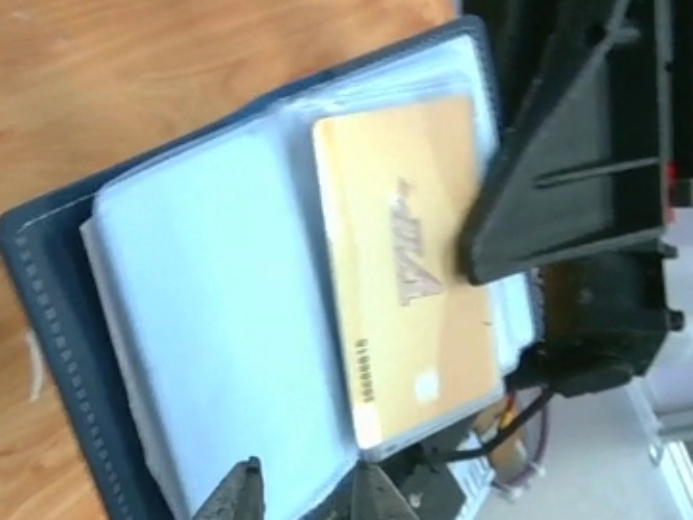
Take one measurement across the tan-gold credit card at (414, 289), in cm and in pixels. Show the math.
Real size ≈ 8.6 cm
Edges: (390, 108), (432, 423)
Size in pixels = √((432 - 390)² + (423 - 108)²) = 318 px
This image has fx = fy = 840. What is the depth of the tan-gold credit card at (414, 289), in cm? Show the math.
Depth = focal length × real size / size in pixels = 840 × 8.6 / 318 = 22.7 cm
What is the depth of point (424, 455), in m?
0.533
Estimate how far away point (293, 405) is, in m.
0.200
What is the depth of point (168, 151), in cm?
17.4
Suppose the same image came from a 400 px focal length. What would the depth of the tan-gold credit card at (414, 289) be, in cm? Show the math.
Depth = focal length × real size / size in pixels = 400 × 8.6 / 318 = 10.8 cm
